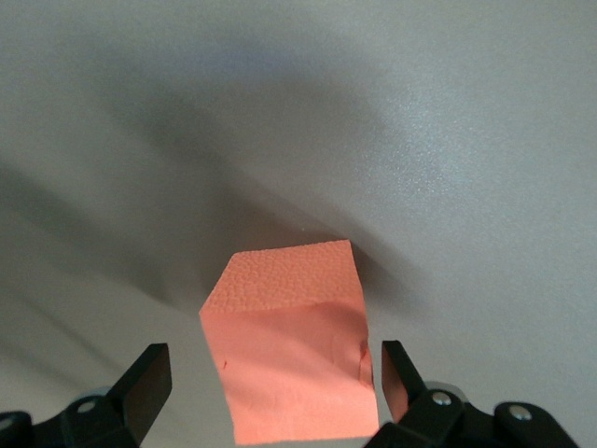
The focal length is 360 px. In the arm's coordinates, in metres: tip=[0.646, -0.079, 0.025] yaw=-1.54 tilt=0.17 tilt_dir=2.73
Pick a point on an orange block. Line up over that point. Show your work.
Orange block: at (288, 344)
Going straight down, the gripper lands at: (277, 356)
Offset right in the picture: about 0.009 m
Offset up in the picture: about 0.025 m
Picture right, in the arm's axes = (cos(yaw), sin(yaw)) = (cos(-1.54), sin(-1.54)) = (0.031, -1.000)
Picture up, in the arm's axes = (-sin(yaw), cos(yaw)) = (1.000, 0.031)
Move = offset right * picture right + offset up * picture up = 0.009 * (0.031, -1.000) + 0.025 * (1.000, 0.031) = (0.025, -0.008) m
New position = tip + move = (0.646, -0.079) + (0.025, -0.008) = (0.671, -0.087) m
Length of the move = sqrt(0.025^2 + (-0.008)^2) = 0.026 m
Lined up to begin with (within 0.02 m)? 0.026 >= 0.02, so no
